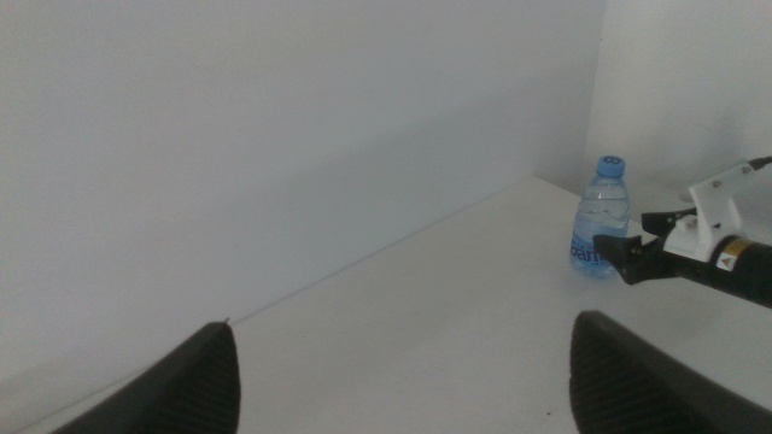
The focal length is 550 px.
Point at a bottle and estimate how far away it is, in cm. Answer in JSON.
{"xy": [601, 217], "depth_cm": 67.3}
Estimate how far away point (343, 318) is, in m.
0.723
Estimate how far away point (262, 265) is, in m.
0.693
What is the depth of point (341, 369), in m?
0.654
